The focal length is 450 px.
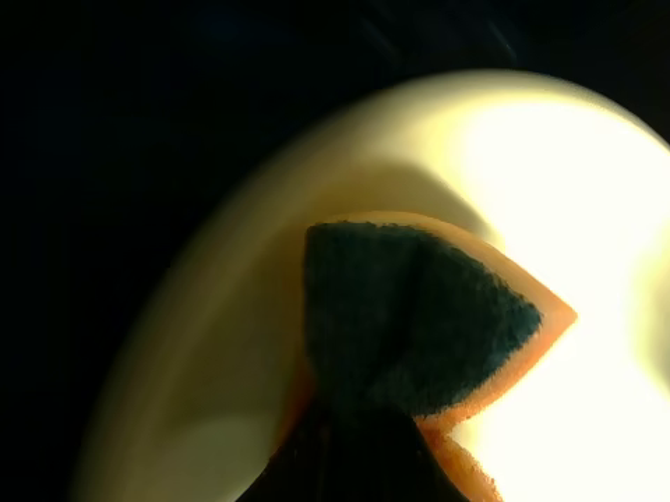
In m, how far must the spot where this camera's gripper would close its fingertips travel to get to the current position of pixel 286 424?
0.018

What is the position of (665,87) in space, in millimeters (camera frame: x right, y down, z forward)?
(112, -56, 148)

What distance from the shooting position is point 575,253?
0.441 feet

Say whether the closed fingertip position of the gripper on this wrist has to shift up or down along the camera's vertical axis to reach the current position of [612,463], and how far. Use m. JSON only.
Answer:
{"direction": "down", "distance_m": 0.035}

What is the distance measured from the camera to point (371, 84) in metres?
0.107

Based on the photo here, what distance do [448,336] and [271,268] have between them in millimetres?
42

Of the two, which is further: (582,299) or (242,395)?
(582,299)

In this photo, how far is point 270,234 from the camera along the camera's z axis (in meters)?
0.103

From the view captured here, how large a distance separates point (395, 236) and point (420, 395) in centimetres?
3.3

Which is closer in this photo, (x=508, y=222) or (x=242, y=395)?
(x=242, y=395)

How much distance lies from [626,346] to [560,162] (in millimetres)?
65

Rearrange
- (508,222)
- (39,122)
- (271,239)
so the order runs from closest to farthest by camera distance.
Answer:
(39,122) → (271,239) → (508,222)

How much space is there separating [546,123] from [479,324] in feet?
0.229

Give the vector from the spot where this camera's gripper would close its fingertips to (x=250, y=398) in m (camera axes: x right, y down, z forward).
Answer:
(-0.022, -0.001, 0.007)

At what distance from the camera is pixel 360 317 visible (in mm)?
92

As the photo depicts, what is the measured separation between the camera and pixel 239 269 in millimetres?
102

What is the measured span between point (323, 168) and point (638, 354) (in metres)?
0.123

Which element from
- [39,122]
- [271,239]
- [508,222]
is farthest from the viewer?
[508,222]

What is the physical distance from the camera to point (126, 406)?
8.8 cm

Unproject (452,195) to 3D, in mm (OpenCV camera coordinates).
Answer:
(31, -15, 119)

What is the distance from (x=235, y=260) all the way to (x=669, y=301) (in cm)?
14.3

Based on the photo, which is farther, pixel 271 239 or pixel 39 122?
pixel 271 239

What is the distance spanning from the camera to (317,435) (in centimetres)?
7.1

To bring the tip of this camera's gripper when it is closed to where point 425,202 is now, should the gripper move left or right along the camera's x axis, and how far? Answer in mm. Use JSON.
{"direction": "right", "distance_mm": 21}

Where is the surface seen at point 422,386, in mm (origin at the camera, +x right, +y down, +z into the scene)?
(17, 27, 90)

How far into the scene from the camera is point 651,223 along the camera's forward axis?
0.466 feet

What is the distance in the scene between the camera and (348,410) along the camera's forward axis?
88 millimetres
